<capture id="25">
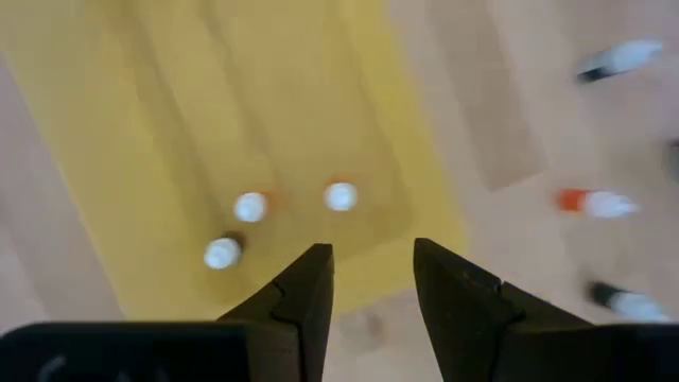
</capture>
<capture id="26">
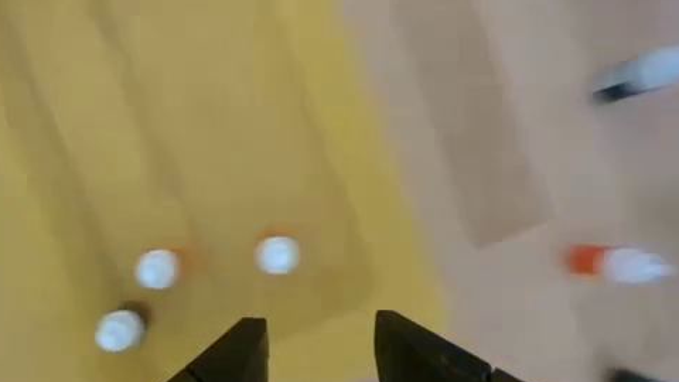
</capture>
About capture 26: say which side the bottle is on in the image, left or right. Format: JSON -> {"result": "right"}
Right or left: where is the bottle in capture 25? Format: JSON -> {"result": "right"}
